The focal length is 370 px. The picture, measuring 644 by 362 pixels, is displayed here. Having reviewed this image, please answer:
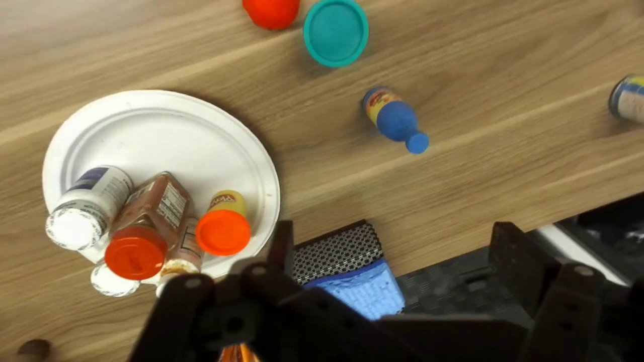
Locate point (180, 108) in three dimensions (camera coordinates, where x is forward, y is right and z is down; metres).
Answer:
(0.325, -0.126, -0.066)

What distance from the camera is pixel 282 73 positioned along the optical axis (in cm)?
34.4

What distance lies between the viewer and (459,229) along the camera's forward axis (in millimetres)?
467

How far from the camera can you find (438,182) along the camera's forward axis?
0.43 metres

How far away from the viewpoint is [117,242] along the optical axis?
0.920ft

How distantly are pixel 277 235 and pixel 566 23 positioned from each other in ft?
1.25

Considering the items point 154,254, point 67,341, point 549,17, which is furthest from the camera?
point 67,341

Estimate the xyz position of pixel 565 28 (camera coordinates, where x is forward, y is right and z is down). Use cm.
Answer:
(36.3, 23.8, -15.3)

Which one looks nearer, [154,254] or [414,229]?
[154,254]

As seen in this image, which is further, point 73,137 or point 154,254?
point 73,137

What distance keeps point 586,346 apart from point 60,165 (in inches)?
15.51

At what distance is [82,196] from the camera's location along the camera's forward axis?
0.30 meters

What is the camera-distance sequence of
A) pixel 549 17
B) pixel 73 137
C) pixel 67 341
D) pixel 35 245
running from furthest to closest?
pixel 67 341, pixel 35 245, pixel 549 17, pixel 73 137

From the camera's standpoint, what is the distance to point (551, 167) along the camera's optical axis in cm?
44.4

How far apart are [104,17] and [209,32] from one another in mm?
82

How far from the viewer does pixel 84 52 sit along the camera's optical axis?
1.024 feet

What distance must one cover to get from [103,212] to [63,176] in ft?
0.25

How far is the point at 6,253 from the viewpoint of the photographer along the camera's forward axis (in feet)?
1.27

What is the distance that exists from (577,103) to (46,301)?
639 mm

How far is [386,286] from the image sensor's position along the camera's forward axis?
1.229 ft

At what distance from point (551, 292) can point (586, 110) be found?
409mm

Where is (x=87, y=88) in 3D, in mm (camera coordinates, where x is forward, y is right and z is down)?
(325, -208, -84)

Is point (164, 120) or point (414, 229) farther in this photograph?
point (414, 229)
